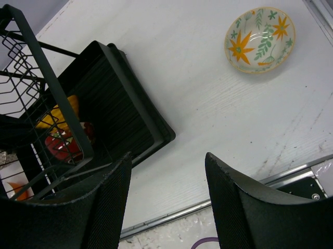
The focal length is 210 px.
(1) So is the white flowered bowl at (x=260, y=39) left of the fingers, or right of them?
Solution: For the white flowered bowl at (x=260, y=39), it's right.
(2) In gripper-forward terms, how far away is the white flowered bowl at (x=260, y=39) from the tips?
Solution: The white flowered bowl at (x=260, y=39): 0.319 meters.
